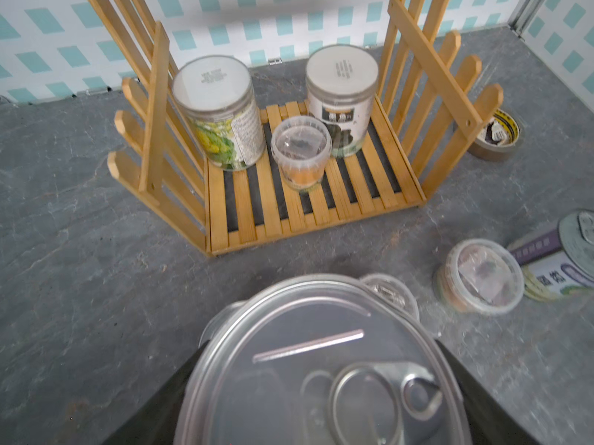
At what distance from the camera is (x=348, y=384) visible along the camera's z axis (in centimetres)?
7.1

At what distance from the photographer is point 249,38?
470mm

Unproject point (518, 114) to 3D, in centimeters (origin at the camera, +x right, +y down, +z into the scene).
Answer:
(38.3, -17.5, 39.2)

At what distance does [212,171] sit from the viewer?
13.77 inches

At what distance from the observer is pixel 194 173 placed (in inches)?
12.16

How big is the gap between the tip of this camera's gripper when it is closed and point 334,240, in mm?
231

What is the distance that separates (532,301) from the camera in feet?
0.897

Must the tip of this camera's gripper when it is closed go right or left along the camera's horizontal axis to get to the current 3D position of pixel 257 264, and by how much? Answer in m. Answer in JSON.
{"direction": "left", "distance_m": 0.055}

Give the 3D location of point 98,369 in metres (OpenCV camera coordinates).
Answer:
(-0.205, 0.143, 0.283)

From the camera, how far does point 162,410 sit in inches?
2.59

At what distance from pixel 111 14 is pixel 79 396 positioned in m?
0.328

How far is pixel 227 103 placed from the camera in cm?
26.3

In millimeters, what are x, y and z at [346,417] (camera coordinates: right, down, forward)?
(14, 50, 69)

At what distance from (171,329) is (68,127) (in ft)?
1.202

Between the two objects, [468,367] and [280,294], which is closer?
[280,294]

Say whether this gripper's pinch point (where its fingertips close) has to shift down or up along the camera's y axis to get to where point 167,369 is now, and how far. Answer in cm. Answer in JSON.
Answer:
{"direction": "down", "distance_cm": 9.6}

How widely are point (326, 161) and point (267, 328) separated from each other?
228 millimetres

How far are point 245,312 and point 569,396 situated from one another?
0.362 metres

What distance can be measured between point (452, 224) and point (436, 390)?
12.20 inches

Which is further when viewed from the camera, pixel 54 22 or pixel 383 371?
pixel 54 22

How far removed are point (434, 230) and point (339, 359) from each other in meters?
0.300

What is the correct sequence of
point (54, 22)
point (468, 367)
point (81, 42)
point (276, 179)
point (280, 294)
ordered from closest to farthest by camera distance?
point (280, 294) < point (468, 367) < point (276, 179) < point (54, 22) < point (81, 42)

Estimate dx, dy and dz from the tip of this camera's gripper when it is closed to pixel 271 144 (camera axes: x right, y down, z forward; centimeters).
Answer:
(-3.5, -13.1, 18.4)

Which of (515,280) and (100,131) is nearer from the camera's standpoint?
(515,280)

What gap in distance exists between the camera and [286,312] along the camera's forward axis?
81 mm

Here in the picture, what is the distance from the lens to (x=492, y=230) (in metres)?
0.312

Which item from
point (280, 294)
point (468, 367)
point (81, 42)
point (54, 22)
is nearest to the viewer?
point (280, 294)
